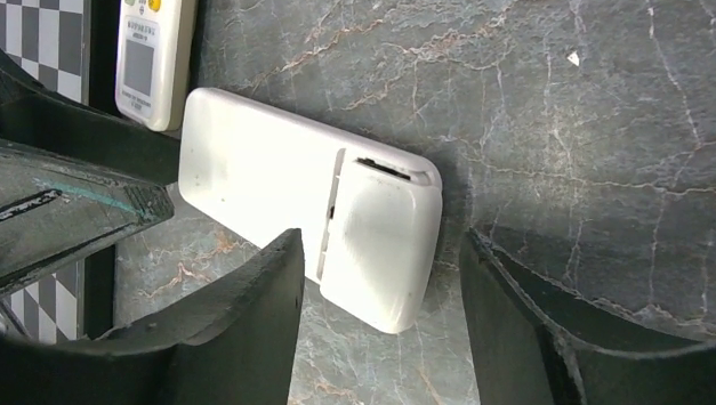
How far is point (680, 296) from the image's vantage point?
115mm

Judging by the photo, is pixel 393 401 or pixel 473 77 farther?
pixel 393 401

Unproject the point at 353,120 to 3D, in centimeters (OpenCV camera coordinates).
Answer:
(-0.1, -3.0, 18.0)

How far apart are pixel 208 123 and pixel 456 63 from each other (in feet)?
0.366

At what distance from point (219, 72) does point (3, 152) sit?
98 millimetres

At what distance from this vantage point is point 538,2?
130mm

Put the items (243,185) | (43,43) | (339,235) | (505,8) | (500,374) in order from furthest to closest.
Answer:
(43,43)
(243,185)
(339,235)
(505,8)
(500,374)

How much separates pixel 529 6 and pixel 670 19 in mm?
36

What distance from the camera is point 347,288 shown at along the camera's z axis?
0.543 feet

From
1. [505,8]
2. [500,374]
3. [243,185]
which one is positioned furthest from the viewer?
[243,185]

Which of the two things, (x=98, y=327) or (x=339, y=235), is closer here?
(x=339, y=235)

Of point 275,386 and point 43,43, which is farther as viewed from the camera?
point 43,43

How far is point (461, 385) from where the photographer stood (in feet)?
0.525

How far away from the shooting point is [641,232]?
0.119m

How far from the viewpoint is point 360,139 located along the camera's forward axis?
0.160 meters

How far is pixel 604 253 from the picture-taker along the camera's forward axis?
125mm

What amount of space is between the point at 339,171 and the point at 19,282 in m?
0.117

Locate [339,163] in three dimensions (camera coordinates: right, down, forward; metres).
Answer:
(-0.006, -0.013, 0.162)

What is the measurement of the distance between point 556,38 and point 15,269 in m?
0.189

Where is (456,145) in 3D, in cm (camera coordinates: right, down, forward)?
(3.1, -1.8, 15.2)

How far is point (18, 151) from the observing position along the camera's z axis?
16.4cm

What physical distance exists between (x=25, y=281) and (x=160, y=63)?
0.346ft

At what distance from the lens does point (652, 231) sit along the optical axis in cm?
11.7
